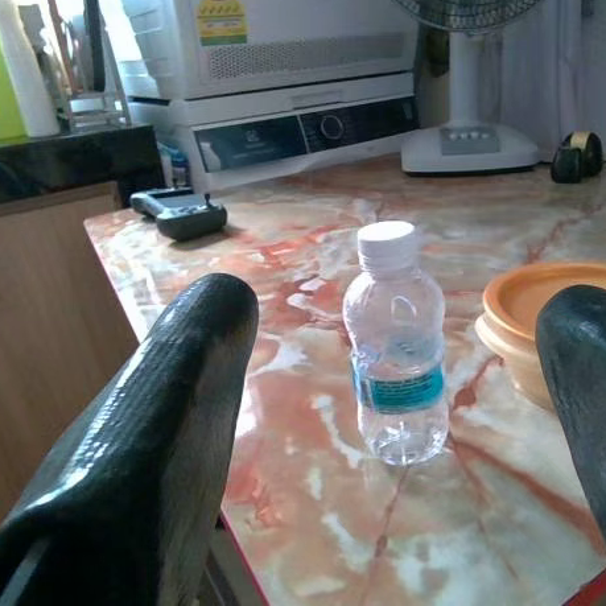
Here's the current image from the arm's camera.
Q1. How wide should I open the fingers to get around the bottle at pixel <394, 346> (centimetres)?
A1. Side to side, the width of the bottle at pixel <394, 346> is about 4.8 centimeters.

Q2. What is the maximum extent of the bottle at pixel <394, 346> (centimetres)?
A2. In the real world, the longest dimension of the bottle at pixel <394, 346> is about 14.1 centimeters.

